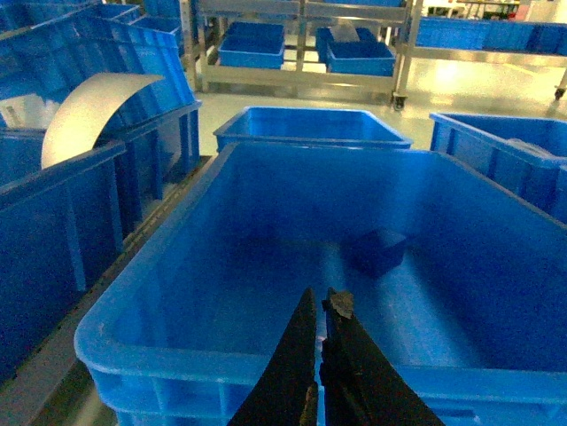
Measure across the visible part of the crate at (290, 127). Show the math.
Real size ≈ 32.9 cm
Edge pixels: (218, 129), (389, 126)
Size in the image = √((389 - 218)² + (129 - 126)²) = 171 px
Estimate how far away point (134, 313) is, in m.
0.184
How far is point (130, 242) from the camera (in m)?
0.543
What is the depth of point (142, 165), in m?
0.604
